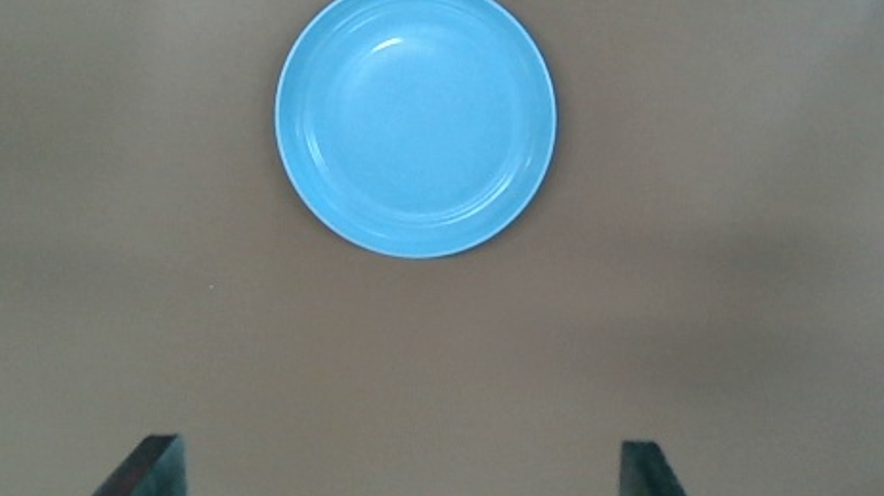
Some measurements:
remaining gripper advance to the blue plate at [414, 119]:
39.1 centimeters
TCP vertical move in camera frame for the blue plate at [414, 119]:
up
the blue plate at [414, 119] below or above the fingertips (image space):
above
